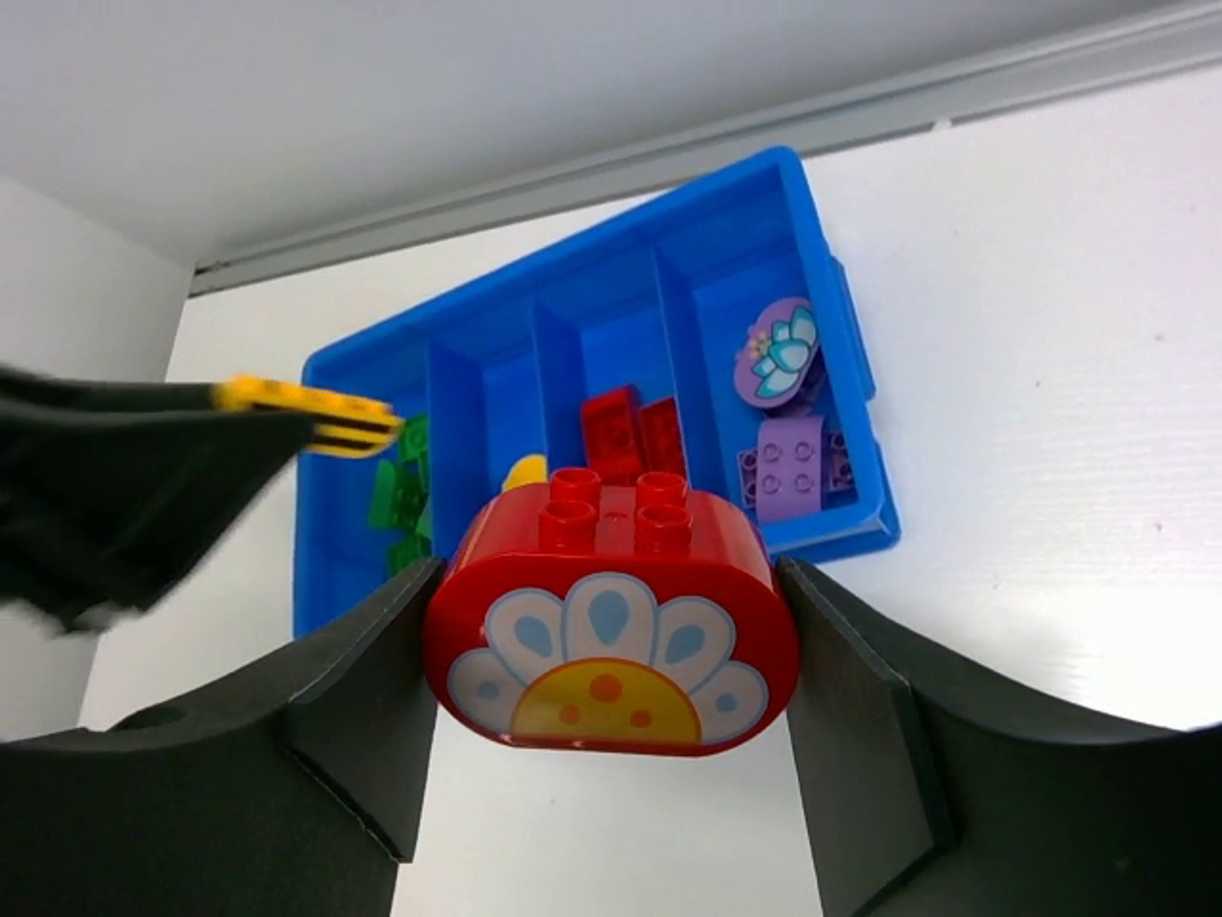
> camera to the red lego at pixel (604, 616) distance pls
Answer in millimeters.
117
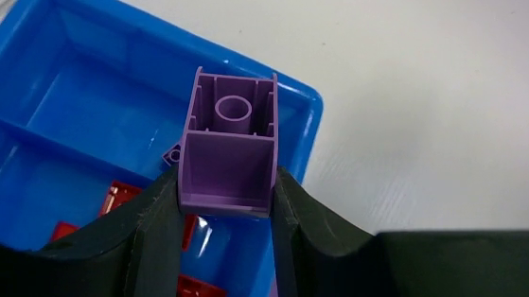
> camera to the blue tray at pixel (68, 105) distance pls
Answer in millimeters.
283
